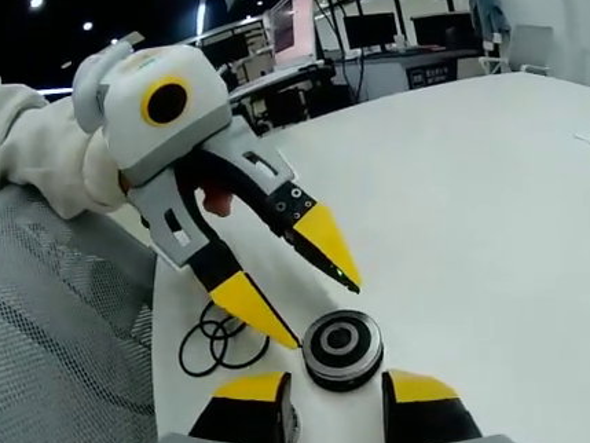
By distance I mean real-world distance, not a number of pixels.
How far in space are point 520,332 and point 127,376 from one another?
304 millimetres

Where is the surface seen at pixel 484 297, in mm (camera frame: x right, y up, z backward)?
(113, -45, -144)

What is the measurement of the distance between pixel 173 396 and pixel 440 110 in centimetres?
56.0

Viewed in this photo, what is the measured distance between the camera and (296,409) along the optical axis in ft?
0.421

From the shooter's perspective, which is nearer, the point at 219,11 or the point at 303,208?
the point at 303,208

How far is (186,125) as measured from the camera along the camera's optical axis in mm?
149

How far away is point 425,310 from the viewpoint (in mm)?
154

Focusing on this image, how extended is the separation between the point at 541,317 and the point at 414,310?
0.080m

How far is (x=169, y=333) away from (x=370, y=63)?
2.362 meters

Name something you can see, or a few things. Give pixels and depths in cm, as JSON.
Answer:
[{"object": "wheel", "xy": [341, 350], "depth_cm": 13.0}]

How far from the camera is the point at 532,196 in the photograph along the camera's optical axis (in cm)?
20.0

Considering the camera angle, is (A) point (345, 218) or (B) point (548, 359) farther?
(A) point (345, 218)

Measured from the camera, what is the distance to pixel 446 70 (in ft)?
5.944

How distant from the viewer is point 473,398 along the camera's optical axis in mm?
100

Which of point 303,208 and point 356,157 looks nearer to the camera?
point 303,208

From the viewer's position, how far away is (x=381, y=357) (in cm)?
13.1

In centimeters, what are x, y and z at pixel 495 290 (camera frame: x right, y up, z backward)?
(12.2, -4.2, -14.4)

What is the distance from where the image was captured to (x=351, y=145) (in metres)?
0.412
